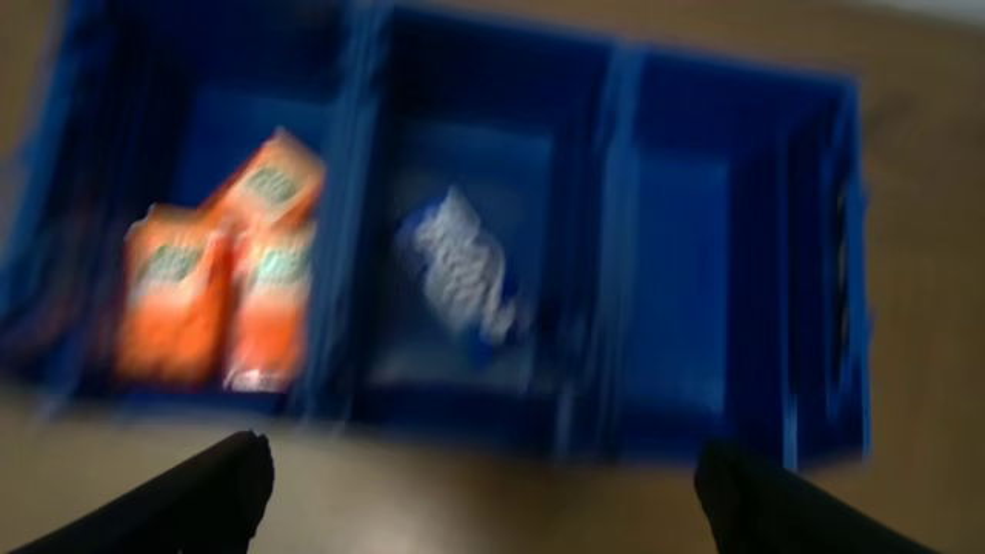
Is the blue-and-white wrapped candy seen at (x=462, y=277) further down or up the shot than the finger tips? Up
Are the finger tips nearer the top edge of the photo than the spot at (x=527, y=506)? Yes
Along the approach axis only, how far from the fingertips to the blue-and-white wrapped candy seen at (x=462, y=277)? Roughly 13 cm
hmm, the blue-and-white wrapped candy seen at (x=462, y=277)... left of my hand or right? Left
